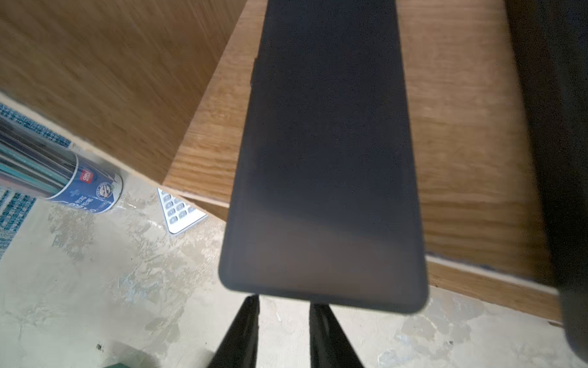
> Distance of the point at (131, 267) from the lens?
29.5 cm
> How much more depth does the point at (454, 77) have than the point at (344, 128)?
2.5 cm
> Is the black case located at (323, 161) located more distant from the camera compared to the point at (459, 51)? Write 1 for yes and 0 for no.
0
